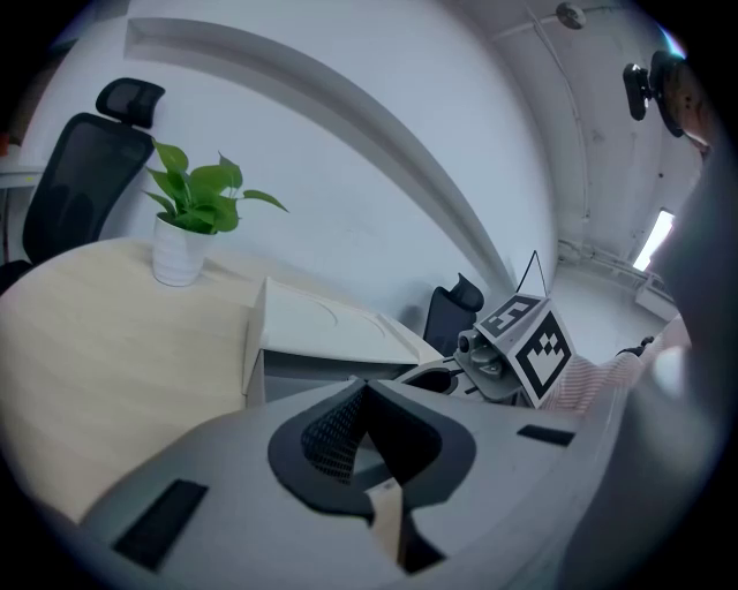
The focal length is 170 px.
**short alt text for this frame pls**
Wrist-camera view of an office tabletop

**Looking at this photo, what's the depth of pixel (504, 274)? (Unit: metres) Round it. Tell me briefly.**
Somewhere near 1.38 m.

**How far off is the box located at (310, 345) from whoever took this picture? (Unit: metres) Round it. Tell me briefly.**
0.17 m or so.

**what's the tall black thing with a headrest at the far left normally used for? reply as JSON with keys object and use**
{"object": "office chair", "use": "sitting at a desk or table"}

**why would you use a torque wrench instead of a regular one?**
It lets you tighten a bolt to a set torque, so it's neither too loose nor overtightened.

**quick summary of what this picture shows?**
A fisheye view from a gripper over a light wooden table with a potted plant and a pale box, with office chairs behind and another device carrying black-and-white markers to the right.

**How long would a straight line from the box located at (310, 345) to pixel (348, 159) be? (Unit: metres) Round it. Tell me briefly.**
Around 0.78 m, point to point.

